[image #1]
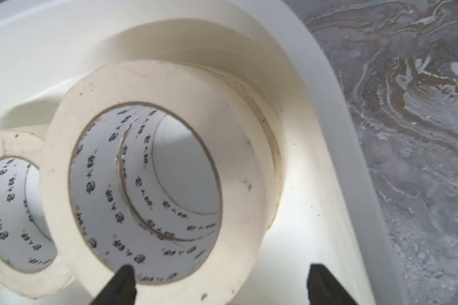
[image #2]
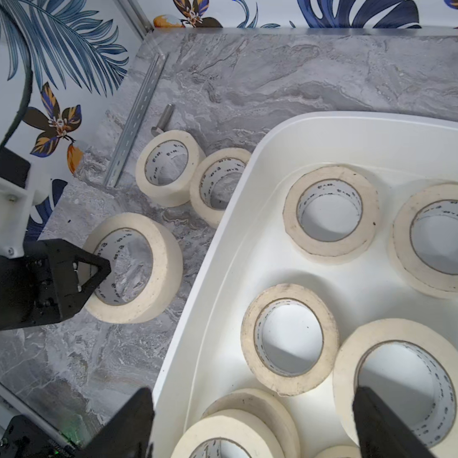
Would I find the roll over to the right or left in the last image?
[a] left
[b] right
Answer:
[b] right
